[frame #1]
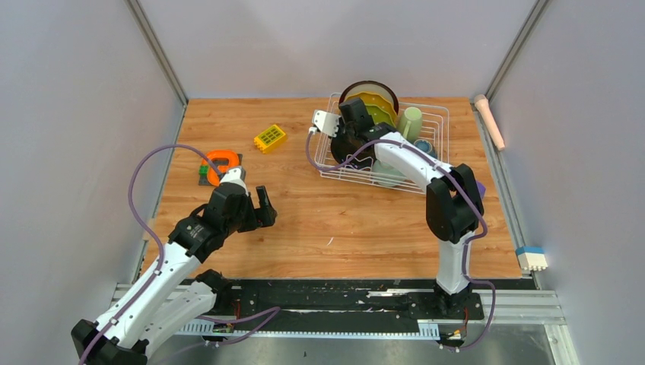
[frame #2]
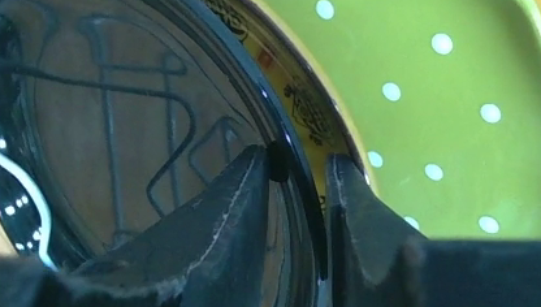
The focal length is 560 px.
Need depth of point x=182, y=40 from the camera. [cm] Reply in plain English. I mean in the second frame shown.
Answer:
The estimated depth of point x=182, y=40 from the camera is 14.9 cm.
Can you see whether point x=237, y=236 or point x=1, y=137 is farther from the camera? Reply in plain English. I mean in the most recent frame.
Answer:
As for point x=237, y=236 and point x=1, y=137, the farther away is point x=1, y=137.
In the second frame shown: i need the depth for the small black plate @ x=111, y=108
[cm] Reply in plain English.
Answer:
Measured from the camera, the small black plate @ x=111, y=108 is 18.5 cm away.
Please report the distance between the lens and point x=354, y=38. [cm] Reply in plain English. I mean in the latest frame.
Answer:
The camera sees point x=354, y=38 at a depth of 20.0 cm.
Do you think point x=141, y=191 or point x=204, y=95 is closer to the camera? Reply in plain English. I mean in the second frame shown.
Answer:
Of the two, point x=141, y=191 and point x=204, y=95, the one nearest the camera is point x=204, y=95.
